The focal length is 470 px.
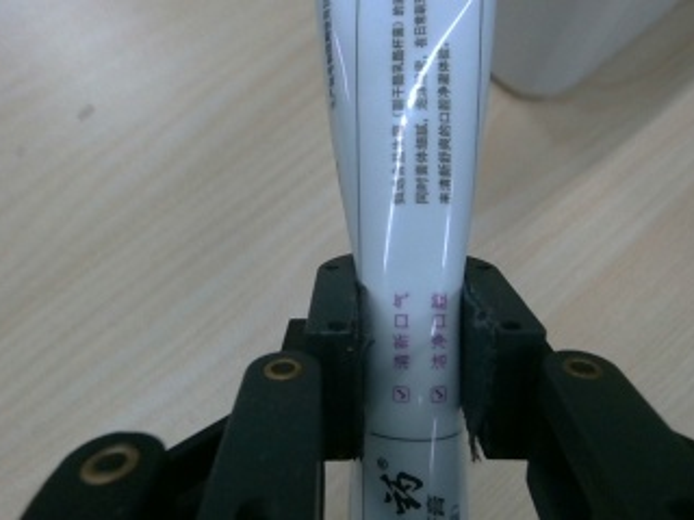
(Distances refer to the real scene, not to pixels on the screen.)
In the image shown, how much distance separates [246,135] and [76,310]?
0.101 metres

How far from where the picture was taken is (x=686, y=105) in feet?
0.670

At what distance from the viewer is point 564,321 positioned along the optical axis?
177 mm

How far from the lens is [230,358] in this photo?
0.595 feet

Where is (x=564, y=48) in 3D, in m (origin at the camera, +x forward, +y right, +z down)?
(0.193, 0.091, -0.089)

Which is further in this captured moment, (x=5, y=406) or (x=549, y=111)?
(x=549, y=111)

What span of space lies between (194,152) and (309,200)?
58 millimetres

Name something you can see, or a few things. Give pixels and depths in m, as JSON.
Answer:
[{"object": "tube", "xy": [410, 217], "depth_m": 0.078}, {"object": "holder", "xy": [577, 42], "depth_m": 0.189}]

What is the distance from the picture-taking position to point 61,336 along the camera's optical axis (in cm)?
18.9

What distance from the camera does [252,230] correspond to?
0.198 m

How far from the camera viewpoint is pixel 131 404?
7.03 inches

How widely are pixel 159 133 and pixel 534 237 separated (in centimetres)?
17.1

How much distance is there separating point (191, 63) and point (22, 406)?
0.164 metres

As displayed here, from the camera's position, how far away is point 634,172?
0.195 metres

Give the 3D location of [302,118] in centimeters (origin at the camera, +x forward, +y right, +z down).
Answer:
(21.4, -2.0, -6.4)

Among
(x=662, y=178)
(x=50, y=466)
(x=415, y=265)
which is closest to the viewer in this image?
(x=415, y=265)

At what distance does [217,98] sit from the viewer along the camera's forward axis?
221mm

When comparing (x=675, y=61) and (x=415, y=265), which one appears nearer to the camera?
(x=415, y=265)
